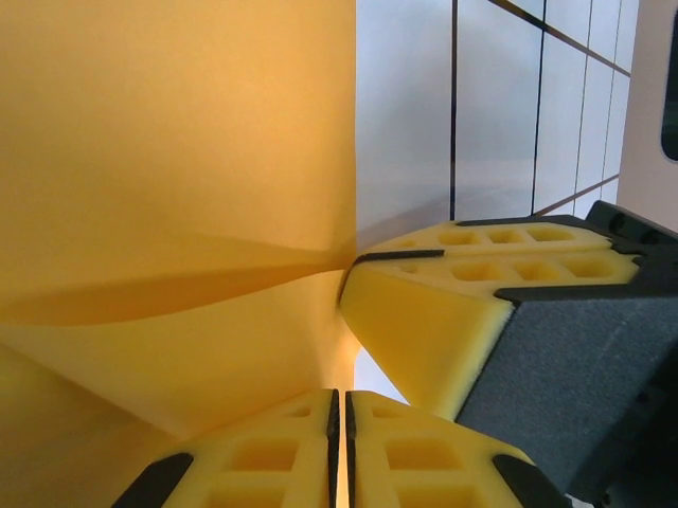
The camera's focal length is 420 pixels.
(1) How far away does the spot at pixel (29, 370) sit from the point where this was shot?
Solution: 2.5 in, roughly.
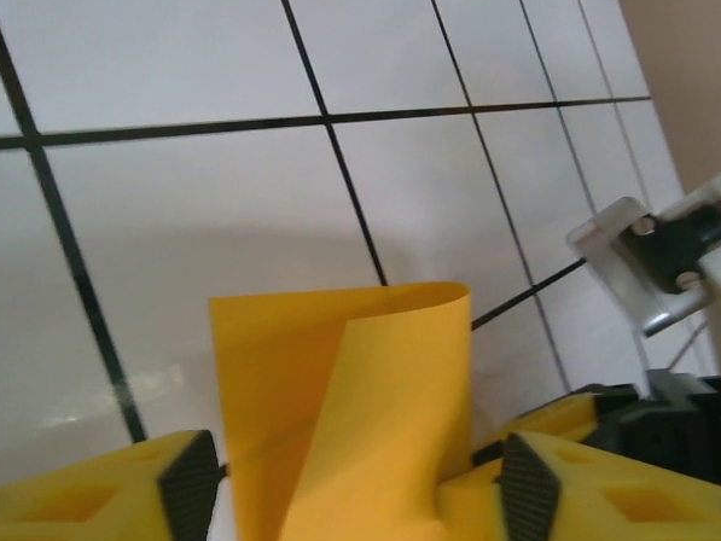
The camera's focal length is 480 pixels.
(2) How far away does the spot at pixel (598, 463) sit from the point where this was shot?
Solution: 3.0 in, roughly.
